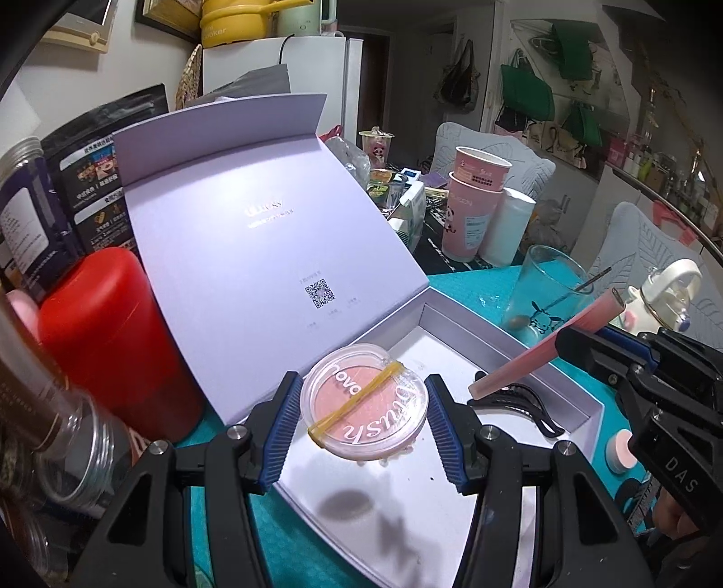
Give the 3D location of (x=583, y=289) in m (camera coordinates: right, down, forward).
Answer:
(0.243, -0.018, 0.229)

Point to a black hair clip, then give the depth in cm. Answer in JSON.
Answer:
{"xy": [524, 395], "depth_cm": 22.4}

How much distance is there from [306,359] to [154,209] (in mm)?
176

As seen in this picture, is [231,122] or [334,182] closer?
[231,122]

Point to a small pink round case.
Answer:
(621,450)

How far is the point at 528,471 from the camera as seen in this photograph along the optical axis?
0.199 feet

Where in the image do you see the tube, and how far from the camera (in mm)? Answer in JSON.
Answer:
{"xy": [542, 350], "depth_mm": 123}

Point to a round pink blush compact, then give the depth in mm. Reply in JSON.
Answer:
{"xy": [366, 402], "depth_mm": 106}

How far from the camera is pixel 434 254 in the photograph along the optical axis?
0.44 meters

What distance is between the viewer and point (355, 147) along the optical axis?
366 millimetres

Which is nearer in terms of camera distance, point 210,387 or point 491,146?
point 210,387

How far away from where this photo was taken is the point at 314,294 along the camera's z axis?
21.1 cm

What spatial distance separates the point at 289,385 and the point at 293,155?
0.796ft

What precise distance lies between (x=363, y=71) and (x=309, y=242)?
3850 millimetres

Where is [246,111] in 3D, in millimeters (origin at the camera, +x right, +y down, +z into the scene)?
(-108, -183, 198)

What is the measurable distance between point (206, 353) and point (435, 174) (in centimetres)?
67.1

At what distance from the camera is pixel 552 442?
0.655 feet

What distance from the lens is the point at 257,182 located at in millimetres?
223

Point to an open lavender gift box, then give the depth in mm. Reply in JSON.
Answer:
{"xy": [583, 409], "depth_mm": 187}

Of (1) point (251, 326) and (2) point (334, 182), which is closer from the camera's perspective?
(1) point (251, 326)

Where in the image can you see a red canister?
[108, 334]

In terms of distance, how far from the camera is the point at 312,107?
247 millimetres

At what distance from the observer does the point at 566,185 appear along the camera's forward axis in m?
1.58
